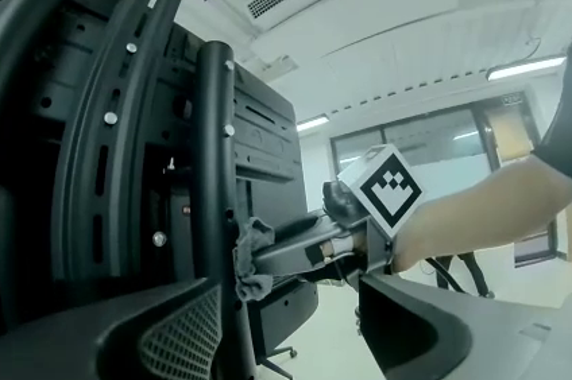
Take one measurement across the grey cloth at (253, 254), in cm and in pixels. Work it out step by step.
Physical size: about 8.2 cm
Edge pixels: (252, 300), (255, 217)
Size in the image = sqrt((255 - 252)^2 + (300 - 217)^2) = 83 px
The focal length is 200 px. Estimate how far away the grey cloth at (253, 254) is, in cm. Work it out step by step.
Distance from the camera = focal length * physical size / size in the image = 200 * 8.2 / 83 = 19.8 cm
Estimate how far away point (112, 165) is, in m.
0.146
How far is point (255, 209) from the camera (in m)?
0.422
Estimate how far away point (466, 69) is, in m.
2.150
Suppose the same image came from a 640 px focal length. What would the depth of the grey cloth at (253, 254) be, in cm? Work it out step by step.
Distance from the camera = focal length * physical size / size in the image = 640 * 8.2 / 83 = 63.2 cm
